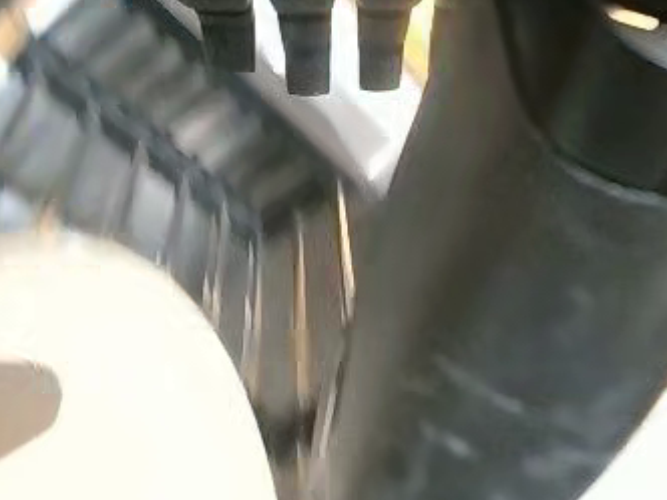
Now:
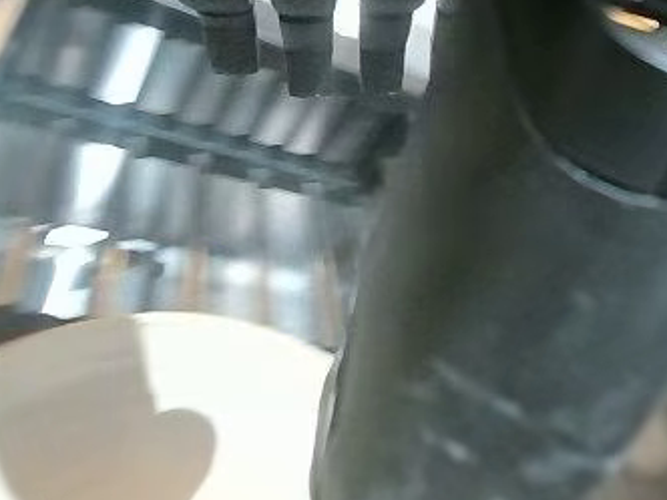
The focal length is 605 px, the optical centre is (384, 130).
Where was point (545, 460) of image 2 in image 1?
on the gripper
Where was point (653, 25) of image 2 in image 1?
on the gripper
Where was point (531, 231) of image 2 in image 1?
on the gripper
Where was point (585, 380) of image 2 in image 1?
on the gripper
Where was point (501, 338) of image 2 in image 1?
on the gripper
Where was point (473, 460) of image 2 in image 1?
on the gripper
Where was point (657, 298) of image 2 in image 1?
on the gripper
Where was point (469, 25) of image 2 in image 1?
on the gripper
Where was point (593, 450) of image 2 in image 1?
on the gripper
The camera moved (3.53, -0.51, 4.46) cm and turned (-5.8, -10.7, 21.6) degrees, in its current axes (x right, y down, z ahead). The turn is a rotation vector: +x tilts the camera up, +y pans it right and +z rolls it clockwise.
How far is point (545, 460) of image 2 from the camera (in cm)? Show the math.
Match in image 1: it moves with the camera, so can't triangulate
Depth ≈ 7.4 cm
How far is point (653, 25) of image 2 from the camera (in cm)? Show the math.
Match in image 1: it moves with the camera, so can't triangulate
Depth ≈ 5.3 cm
